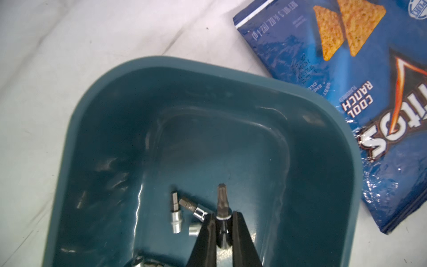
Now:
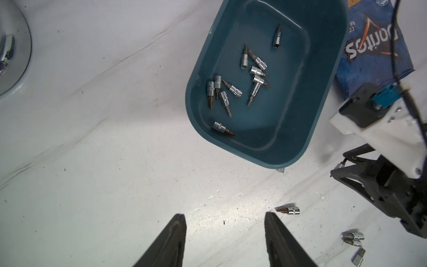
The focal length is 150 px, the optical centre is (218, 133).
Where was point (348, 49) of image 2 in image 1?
[368, 140]
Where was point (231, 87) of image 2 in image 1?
out of view
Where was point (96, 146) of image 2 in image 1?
out of view
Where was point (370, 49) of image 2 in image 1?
[415, 124]
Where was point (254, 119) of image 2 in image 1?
out of view
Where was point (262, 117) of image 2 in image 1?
out of view
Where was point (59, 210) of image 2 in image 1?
out of view
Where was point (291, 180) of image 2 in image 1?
out of view
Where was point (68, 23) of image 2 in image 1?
out of view
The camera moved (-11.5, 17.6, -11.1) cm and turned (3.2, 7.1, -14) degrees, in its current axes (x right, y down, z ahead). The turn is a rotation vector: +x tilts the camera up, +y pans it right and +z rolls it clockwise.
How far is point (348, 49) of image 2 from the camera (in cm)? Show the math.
Same point in image 1: (368, 140)
Lens distortion: small, but non-square pixels can throw off triangulation
Estimated depth ≈ 25.2 cm
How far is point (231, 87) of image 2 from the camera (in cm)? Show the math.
Same point in image 1: out of view, so can't triangulate
Estimated depth ≈ 22.9 cm
